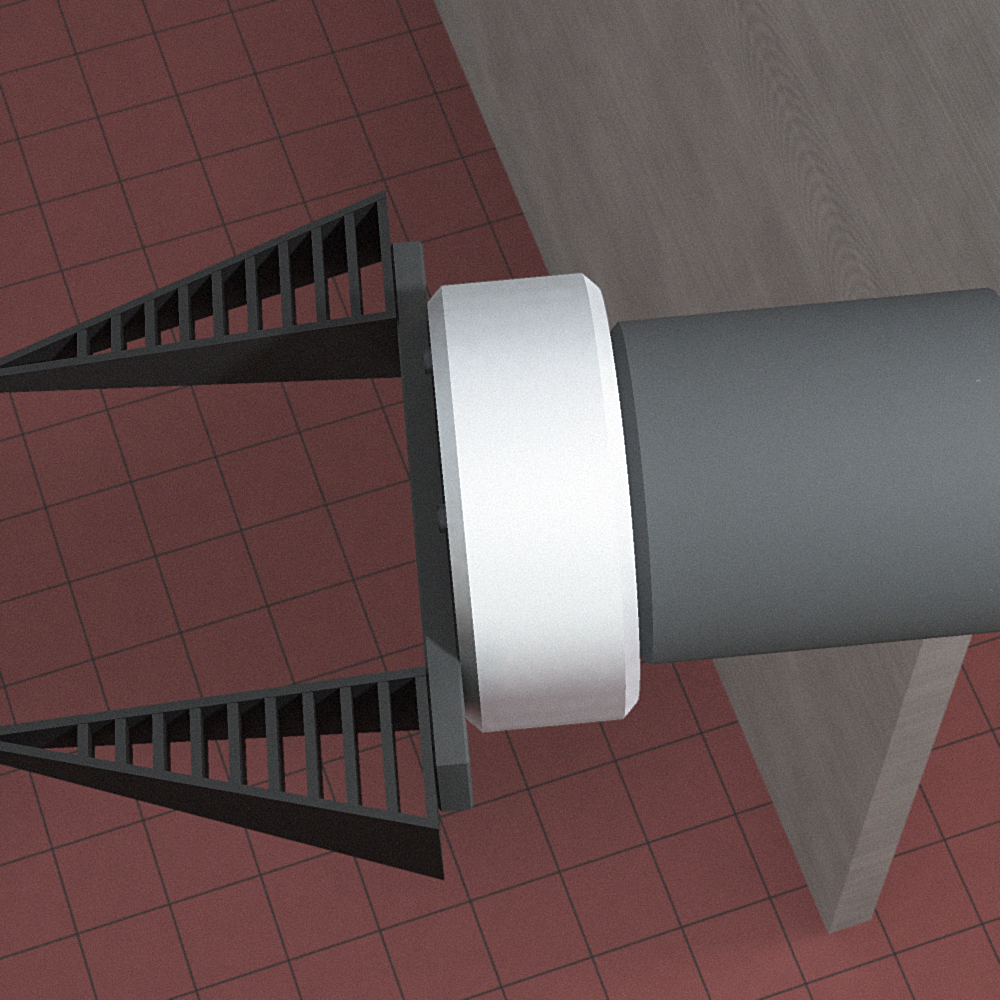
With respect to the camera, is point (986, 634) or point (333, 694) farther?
point (986, 634)

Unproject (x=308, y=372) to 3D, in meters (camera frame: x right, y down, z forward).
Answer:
(-0.036, -0.024, 0.542)

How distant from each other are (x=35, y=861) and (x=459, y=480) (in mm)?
835

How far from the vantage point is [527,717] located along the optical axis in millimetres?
503

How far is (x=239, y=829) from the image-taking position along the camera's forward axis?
128.0 centimetres

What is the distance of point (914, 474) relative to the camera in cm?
48.8

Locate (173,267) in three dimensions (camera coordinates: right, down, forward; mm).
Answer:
(-160, -114, 1419)

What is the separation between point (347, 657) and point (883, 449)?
33.35 inches

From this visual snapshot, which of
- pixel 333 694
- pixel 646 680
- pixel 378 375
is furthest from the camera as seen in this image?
pixel 646 680

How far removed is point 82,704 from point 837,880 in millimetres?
350

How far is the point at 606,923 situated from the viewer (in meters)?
1.261

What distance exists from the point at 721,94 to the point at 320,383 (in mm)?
397

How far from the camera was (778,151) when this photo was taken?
39.06 inches

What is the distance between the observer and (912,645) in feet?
3.316

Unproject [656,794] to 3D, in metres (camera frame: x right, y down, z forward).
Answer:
(0.070, 0.132, 1.289)

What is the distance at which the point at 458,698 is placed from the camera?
19.10 inches

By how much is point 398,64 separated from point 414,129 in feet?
0.136

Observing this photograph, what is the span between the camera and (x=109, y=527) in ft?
4.431

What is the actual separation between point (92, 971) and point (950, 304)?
0.821 metres

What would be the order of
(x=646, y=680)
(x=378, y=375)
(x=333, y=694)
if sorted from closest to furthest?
(x=333, y=694)
(x=378, y=375)
(x=646, y=680)

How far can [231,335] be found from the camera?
53.4cm

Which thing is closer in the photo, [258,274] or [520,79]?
[258,274]
